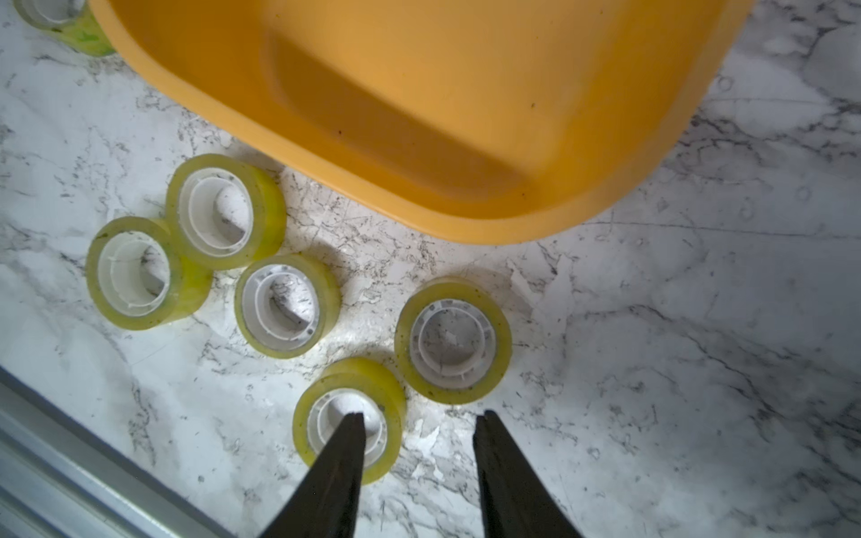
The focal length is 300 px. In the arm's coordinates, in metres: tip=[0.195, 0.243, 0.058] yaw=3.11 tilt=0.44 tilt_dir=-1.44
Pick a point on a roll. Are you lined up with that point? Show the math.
Roll: at (148, 286)
Spot straight below the gripper: (428, 389)
Gap right in the image ≈ -0.145 m
Gap up in the image ≈ 0.037 m
Image right, in the arm's axes = (cos(yaw), sin(yaw)) = (cos(3.11), sin(3.11)) = (-1.000, 0.032)
Image up, in the arm's axes = (-sin(yaw), cos(yaw)) = (-0.032, -1.000)
Move = gap right × image right + gap up × image up = -0.145 × (-1.000, 0.032) + 0.037 × (-0.032, -1.000) = (0.144, -0.042) m
Target = tip + move = (0.195, 0.243) + (0.144, -0.042) = (0.339, 0.201) m
Distance to move = √(0.144² + (-0.042)²) = 0.150 m
Lined up (within 0.02 m)? 0.150 ≥ 0.02, so no
